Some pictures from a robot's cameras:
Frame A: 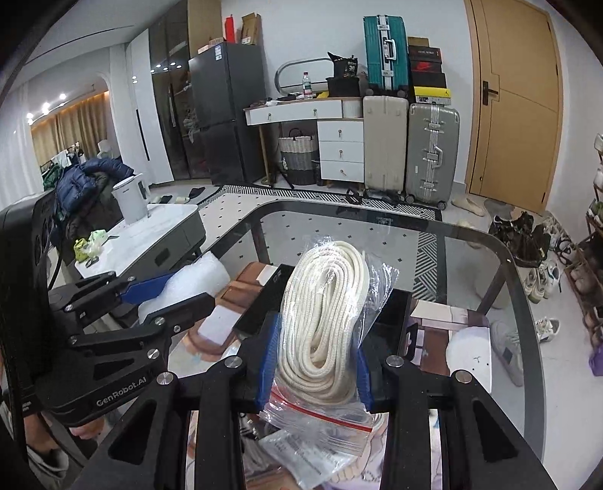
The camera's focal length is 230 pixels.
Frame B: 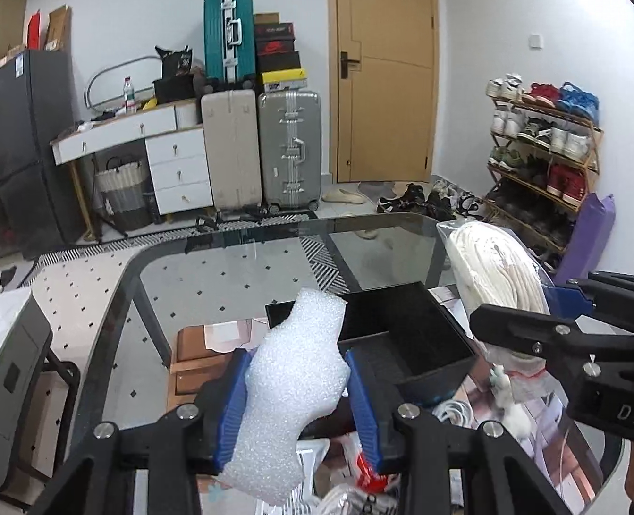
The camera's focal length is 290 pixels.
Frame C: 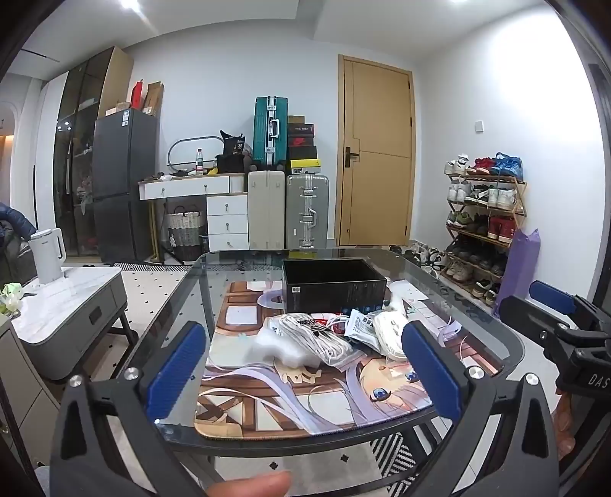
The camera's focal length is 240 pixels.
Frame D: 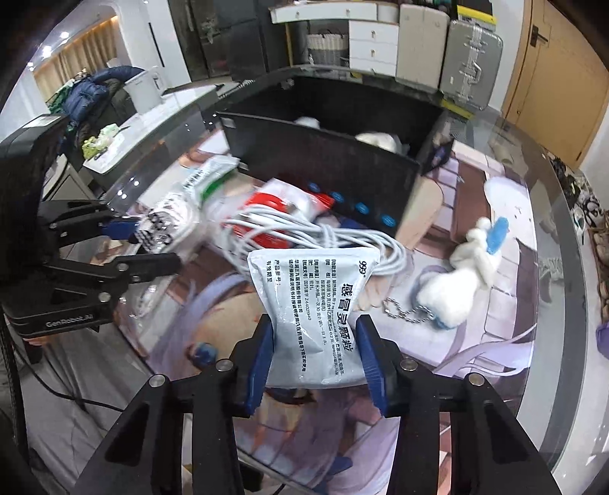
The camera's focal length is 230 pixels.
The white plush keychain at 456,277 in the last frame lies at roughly 13 cm from the camera.
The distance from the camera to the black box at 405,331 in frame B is 31 cm.
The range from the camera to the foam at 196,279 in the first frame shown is 16 cm.
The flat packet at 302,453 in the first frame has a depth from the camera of 15 cm.
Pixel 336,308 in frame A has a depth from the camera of 10 cm.
